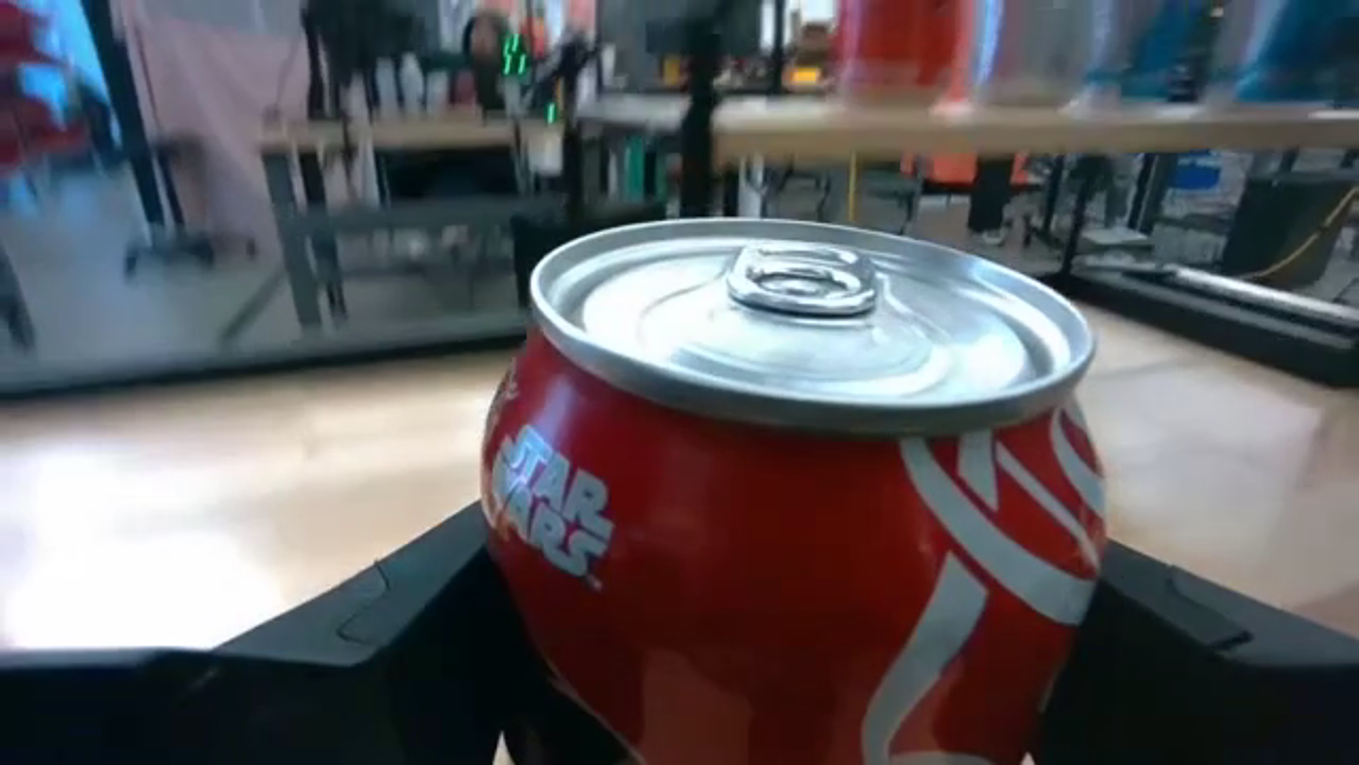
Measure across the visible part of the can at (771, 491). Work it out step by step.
Actual size ~ 6.6 cm
Edge pixels: (480, 491), (1103, 491)
Size in the image = 1103 - 480 = 623 px
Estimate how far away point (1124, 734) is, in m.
0.069
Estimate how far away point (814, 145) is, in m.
0.234
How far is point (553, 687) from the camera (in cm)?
7.1
